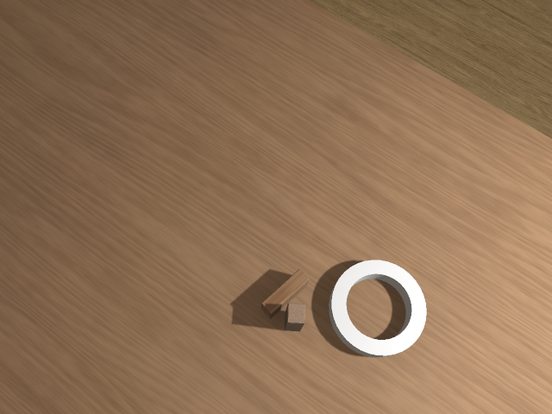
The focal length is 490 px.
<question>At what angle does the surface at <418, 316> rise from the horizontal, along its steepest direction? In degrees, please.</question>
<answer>0</answer>
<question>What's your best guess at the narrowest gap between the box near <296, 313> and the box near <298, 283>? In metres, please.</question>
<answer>0.006</answer>
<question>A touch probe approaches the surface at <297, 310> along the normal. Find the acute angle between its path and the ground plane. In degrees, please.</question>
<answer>90</answer>
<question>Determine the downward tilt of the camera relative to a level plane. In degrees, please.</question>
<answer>68</answer>
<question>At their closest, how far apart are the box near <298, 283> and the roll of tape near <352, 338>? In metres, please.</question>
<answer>0.031</answer>
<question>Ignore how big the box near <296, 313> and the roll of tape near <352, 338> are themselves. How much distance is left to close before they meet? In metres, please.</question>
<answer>0.034</answer>
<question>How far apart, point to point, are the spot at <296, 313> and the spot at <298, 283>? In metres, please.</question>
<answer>0.046</answer>
